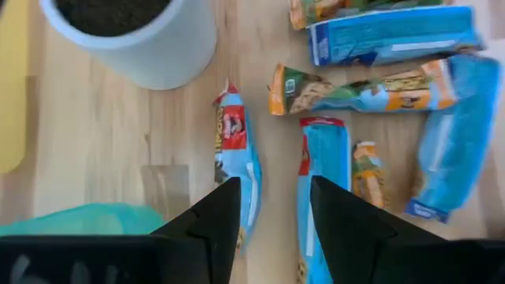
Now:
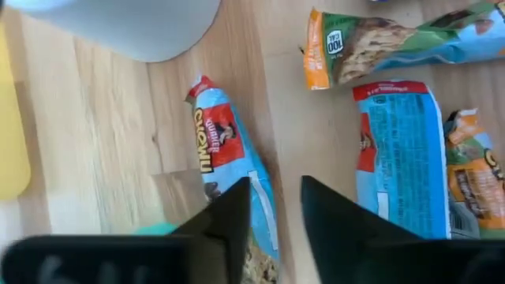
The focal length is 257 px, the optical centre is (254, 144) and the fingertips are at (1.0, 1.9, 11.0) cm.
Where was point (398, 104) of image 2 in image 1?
[326, 131]
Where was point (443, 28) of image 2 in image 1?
[353, 88]
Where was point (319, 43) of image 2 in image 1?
[280, 85]
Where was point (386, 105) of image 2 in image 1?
[318, 131]
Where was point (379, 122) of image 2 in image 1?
[313, 142]
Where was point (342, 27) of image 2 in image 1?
[295, 77]
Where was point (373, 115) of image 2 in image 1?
[310, 137]
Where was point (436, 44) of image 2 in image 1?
[349, 97]
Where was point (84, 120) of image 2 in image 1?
[88, 117]
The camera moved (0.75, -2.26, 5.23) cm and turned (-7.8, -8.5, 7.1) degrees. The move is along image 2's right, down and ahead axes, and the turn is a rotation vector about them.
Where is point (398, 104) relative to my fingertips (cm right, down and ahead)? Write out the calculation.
Same point in image 1: (326, 131)
Lens distortion: small
Corrected for the turn = (326, 131) rotated by (7.8, 8.5, -7.1) degrees = (366, 82)
Disparity in x = 366 - 398 = -32 px
Pixels from centre = 366 - 254 = 112 px
Depth = (focal length * move right - pixels from centre * move ahead) / disparity = (257 * 0.75 - 112 * 5.23) / (-32) = (192.75 - 585.76) / (-32) = -393.01 / (-32) = 12.3 cm
Right of the camera = (x - centre x) * depth / focal length = (398 - 254) * 12.3 / 257 = 6.9 cm
Down from the camera = (y - centre y) * depth / focal length = (104 - 144) * 12.3 / 257 = -1.9 cm
From the fingertips = (right, down, depth) - fingertips = (6.9, -1.9, 12.3) - (1.0, 1.9, 11.0) = (5.9, -3.8, 1.3) cm
If I closed now, would that point be between the fingertips? no
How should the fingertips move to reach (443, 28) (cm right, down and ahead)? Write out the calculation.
Same point in image 1: (353, 88)
Lens distortion: small
Corrected for the turn = (353, 88) rotated by (7.8, 8.5, -7.1) degrees = (394, 28)
Disparity in x = 394 - 443 = -49 px
Pixels from centre = 394 - 254 = 140 px
Depth = (focal length * move right - pixels from centre * move ahead) / disparity = (257 * 0.75 - 140 * 5.23) / (-49) = (192.75 - 732.2) / (-49) = -539.45 / (-49) = 11.0 cm
Right of the camera = (x - centre x) * depth / focal length = (443 - 254) * 11.0 / 257 = 8.1 cm
Down from the camera = (y - centre y) * depth / focal length = (28 - 144) * 11.0 / 257 = -5.0 cm
From the fingertips = (right, down, depth) - fingertips = (8.1, -5.0, 11.0) - (1.0, 1.9, 11.0) = (7.1, -6.9, 0.0) cm
If I closed now, would that point be between the fingertips? no
